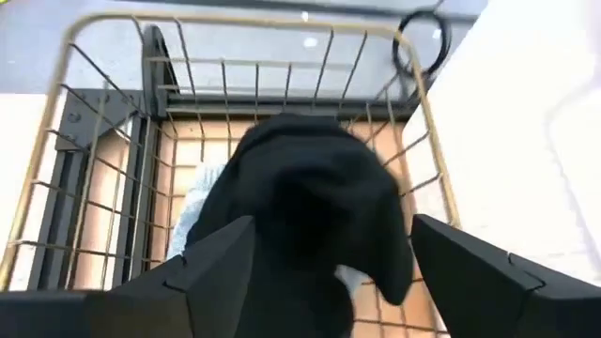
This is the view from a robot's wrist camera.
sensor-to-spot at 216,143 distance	0.276 m.
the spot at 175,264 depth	0.069 m.
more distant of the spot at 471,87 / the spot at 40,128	The spot at 471,87.
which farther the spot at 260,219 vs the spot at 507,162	The spot at 507,162.
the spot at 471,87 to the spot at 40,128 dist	0.253 m.
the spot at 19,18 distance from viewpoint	1.248 m.
